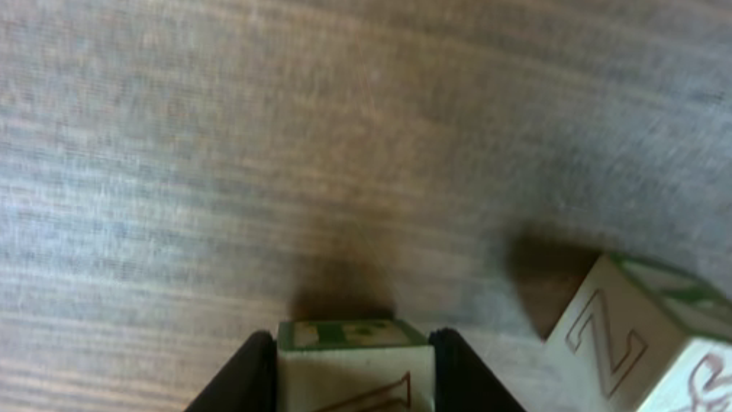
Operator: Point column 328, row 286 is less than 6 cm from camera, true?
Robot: no
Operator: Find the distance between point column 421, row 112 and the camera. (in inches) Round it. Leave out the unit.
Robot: 4
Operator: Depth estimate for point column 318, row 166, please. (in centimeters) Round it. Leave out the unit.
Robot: 10
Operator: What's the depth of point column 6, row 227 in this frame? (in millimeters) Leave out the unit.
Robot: 99
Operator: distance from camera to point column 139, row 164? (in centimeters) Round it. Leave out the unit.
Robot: 9
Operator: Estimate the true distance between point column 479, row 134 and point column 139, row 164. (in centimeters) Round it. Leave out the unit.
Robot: 7
